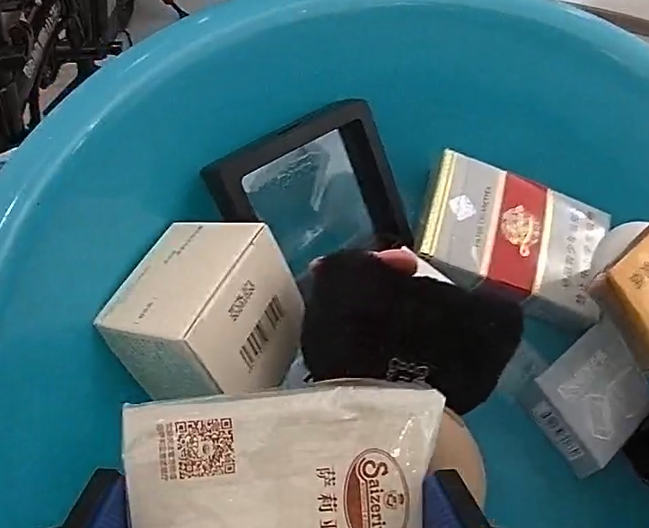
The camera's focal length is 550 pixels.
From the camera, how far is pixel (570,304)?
approx. 22.2 cm

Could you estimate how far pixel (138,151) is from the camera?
approx. 17.3 cm

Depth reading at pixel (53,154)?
approx. 15.0 cm

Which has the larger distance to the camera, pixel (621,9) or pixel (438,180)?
pixel (621,9)

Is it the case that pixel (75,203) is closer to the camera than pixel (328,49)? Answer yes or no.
yes

